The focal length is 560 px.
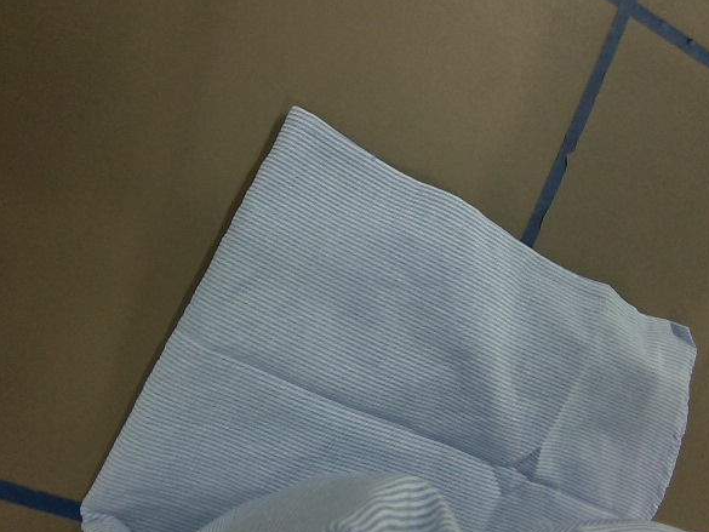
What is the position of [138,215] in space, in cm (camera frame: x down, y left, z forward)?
(-2.7, 11.3, 29.3)

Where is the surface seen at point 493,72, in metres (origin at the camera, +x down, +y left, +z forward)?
(-0.115, -0.082, 0.336)

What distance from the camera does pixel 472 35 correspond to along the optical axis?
0.33 meters

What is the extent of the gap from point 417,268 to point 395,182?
51mm

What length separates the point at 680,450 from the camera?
392mm

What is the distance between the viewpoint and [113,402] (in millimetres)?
297

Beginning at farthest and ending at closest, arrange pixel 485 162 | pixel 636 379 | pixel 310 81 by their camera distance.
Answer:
pixel 636 379 → pixel 485 162 → pixel 310 81

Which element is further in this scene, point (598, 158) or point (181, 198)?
point (598, 158)

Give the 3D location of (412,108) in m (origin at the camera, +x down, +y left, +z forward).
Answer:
(-0.091, -0.033, 0.326)

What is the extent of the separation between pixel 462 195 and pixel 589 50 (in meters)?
0.12

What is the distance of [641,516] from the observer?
0.39m

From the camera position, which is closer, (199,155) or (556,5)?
(199,155)

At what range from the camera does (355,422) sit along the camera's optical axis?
32.2cm

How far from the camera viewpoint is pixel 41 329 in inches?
11.21

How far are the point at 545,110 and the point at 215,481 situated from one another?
290mm

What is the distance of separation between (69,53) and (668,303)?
389mm

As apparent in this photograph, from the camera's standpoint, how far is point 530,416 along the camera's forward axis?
0.35 metres

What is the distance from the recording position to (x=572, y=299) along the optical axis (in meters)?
0.35

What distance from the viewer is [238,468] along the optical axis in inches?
12.13

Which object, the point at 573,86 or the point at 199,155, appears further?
the point at 573,86

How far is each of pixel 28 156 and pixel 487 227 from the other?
250 millimetres

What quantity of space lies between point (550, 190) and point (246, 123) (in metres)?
0.19

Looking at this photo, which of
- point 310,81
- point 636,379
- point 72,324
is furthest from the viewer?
point 636,379
